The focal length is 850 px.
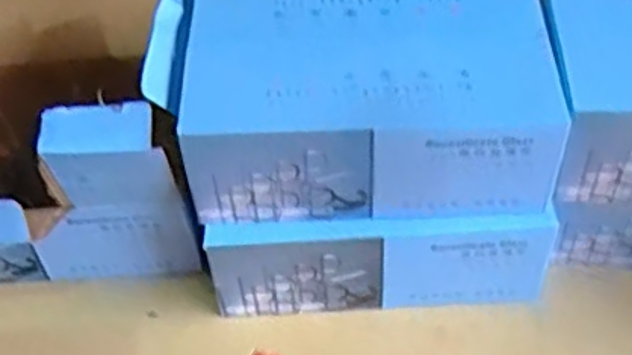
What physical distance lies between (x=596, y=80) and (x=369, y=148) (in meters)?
0.184

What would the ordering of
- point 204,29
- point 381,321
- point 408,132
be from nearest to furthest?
point 408,132, point 204,29, point 381,321

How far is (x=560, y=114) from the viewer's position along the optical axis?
63.1 cm

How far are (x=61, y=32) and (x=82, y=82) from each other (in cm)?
5.4

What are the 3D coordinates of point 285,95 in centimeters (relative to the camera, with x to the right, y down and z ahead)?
(-2.4, -6.3, 65.4)

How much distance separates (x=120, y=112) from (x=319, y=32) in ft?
0.573

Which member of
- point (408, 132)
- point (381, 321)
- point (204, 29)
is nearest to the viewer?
point (408, 132)

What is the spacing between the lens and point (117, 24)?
0.862 m

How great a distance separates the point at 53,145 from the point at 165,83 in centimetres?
9.7

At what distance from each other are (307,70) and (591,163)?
24.0cm

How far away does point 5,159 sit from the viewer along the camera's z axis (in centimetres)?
86.6

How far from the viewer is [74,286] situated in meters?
0.809

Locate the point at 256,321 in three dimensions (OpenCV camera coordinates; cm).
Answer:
(-5.4, 13.1, 77.2)

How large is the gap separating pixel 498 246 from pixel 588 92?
0.500ft

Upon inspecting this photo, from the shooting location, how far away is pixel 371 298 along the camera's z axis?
30.04 inches

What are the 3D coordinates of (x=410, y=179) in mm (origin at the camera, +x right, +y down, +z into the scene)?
(75, 1, 669)

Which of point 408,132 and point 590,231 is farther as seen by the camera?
point 590,231

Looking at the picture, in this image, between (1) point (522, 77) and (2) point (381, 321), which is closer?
(1) point (522, 77)

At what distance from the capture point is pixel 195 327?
0.771 metres

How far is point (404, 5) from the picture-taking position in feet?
2.337

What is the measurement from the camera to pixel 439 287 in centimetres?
75.3

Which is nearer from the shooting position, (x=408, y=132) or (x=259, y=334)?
(x=408, y=132)

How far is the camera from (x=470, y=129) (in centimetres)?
63.6
